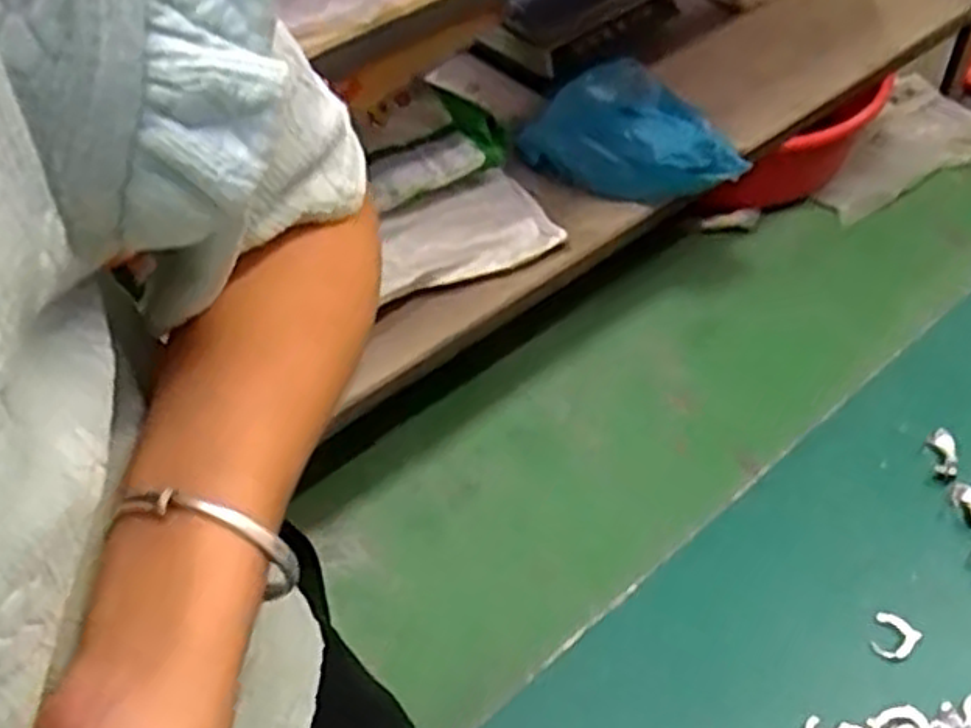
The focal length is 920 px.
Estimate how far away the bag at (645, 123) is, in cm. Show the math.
Endpoints: (567, 82), (705, 193)
True span ≈ 23.2 cm
Apparent span = √((705 − 567)² + (193 − 82)²) = 177 px
Depth = focal length × true span ÷ apparent span = 920 × 23.2 ÷ 177 = 120.6 cm
